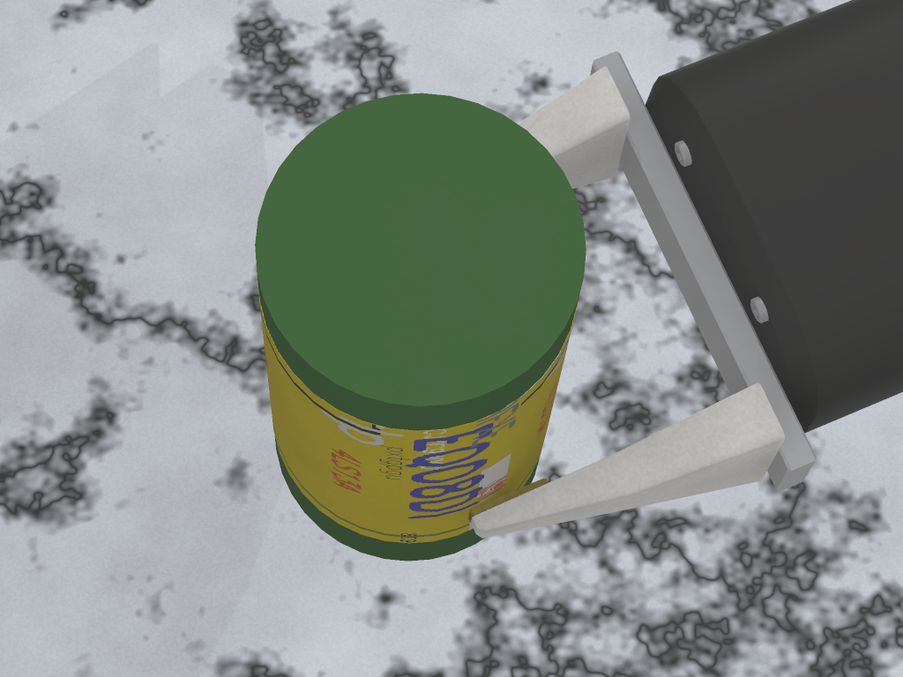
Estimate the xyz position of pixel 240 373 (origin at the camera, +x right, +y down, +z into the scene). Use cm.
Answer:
(-5.8, 1.0, 76.1)

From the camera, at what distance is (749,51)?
53.7 cm

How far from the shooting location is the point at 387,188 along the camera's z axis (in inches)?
18.12

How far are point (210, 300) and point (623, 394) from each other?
118mm

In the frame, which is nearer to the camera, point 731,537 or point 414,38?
point 731,537

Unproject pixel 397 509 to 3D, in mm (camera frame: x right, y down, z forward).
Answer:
(-10, 32, 517)

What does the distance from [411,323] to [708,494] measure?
11.80 inches

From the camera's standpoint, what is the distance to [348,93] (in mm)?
813

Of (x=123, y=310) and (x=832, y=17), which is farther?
(x=123, y=310)

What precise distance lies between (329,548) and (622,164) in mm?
207

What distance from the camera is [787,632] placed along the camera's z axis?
718 mm

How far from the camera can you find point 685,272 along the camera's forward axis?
54.2 centimetres

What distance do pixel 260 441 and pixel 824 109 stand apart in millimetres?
264

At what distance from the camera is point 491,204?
1.509 ft

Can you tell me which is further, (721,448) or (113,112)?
(113,112)

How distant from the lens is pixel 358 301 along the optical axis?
0.454 meters

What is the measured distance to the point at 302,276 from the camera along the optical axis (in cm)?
45.5
